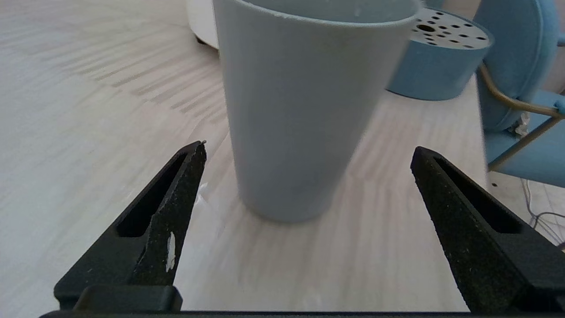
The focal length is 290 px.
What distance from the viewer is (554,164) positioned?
744 millimetres

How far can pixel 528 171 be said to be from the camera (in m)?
0.761

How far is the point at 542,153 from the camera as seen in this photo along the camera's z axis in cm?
74.9

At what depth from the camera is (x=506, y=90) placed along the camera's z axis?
2.193 ft

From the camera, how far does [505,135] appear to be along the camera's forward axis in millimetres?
751
